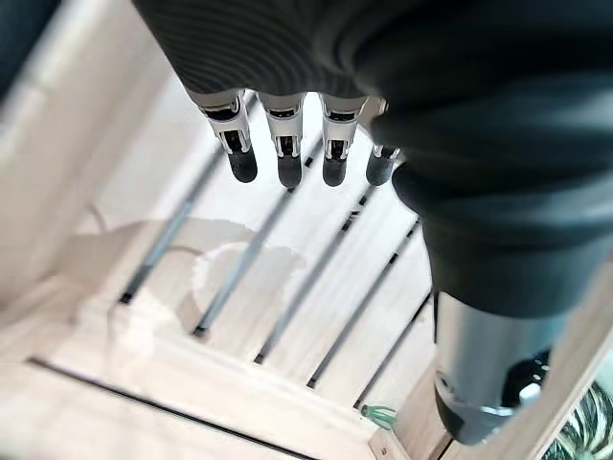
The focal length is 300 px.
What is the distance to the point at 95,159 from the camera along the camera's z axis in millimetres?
221

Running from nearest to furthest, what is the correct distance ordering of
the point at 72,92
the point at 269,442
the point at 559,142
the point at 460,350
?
1. the point at 559,142
2. the point at 460,350
3. the point at 72,92
4. the point at 269,442

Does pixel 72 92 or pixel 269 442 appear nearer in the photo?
pixel 72 92

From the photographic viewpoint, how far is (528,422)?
11.34 inches

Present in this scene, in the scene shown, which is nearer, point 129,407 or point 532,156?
point 532,156

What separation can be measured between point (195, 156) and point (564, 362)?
0.40m

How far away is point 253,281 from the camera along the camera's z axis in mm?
324

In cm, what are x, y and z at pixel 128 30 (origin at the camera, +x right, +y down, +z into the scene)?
(-10.1, -12.0, 16.4)

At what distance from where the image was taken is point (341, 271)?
34.7cm

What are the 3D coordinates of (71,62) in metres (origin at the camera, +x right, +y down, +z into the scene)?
(-0.117, -0.090, 0.144)

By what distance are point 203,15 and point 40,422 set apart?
20.1 centimetres

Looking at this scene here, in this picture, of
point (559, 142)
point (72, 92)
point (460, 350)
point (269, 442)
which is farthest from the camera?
point (269, 442)

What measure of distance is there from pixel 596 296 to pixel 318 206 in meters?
0.29

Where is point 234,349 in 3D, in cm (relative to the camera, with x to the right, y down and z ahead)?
(-8.5, 10.8, 32.4)

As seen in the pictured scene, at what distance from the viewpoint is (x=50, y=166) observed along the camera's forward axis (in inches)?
6.89

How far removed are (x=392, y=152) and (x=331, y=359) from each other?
0.945 feet

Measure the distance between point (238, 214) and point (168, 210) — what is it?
0.214 feet

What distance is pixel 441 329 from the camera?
80 millimetres

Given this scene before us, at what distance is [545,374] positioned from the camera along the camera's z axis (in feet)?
0.24

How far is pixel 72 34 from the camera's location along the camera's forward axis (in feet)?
0.46

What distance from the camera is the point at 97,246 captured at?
268 mm

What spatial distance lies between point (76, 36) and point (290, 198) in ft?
0.66

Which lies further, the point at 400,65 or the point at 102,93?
the point at 102,93
